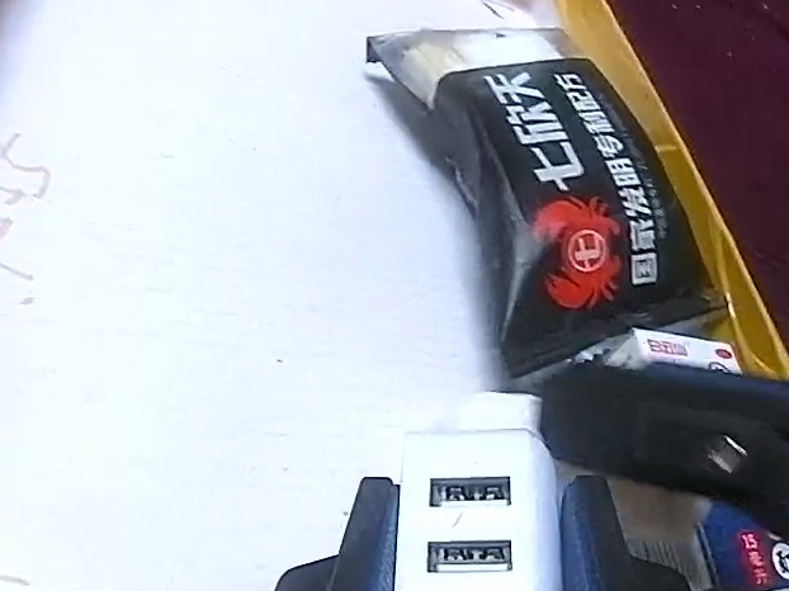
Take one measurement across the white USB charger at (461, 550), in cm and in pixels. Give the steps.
Actual size ≈ 2.1 cm
Edge pixels: (396, 550), (558, 550)
Size in the image = 558 − 396 = 162 px
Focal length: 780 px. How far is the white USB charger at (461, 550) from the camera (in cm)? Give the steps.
Distance from the camera = focal length × actual size ÷ size in the image = 780 × 2.1 ÷ 162 = 10.1 cm
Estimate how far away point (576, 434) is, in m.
0.115
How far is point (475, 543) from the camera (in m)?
0.099
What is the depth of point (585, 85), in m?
0.225
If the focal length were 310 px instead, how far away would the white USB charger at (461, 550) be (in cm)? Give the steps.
Distance from the camera = focal length × actual size ÷ size in the image = 310 × 2.1 ÷ 162 = 4.0 cm
